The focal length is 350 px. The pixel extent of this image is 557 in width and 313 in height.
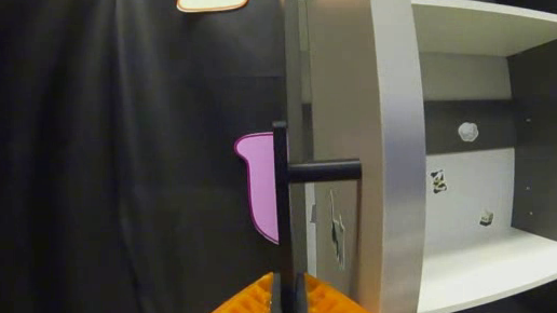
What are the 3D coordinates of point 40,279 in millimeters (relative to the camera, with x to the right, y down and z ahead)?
(-394, 242, 441)

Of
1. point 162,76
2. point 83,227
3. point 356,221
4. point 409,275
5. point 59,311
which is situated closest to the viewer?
point 409,275

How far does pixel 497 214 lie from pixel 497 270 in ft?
0.83

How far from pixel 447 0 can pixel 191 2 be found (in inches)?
22.97

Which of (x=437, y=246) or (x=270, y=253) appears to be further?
(x=270, y=253)

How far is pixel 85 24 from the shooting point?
23.38 inches

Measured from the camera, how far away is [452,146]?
0.64 m

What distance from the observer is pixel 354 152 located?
145 mm

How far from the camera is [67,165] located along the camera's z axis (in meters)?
0.56

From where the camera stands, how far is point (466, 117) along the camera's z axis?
2.071ft

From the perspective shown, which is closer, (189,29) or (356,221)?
(356,221)

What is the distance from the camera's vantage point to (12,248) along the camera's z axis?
0.38 m

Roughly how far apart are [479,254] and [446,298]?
0.21 metres

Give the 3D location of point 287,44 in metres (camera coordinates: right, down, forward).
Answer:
(0.009, -0.124, 0.321)

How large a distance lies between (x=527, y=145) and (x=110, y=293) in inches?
38.44

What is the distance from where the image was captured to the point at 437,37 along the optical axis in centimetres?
50.1

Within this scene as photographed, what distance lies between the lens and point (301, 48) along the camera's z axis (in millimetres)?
326

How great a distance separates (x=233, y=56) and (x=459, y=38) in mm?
475

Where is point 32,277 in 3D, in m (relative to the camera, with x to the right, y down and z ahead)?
(-0.393, 0.233, 0.420)

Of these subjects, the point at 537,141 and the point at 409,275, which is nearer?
the point at 409,275

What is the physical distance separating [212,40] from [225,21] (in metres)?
0.06

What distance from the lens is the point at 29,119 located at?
445mm

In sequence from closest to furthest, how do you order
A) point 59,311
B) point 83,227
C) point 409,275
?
point 409,275, point 59,311, point 83,227
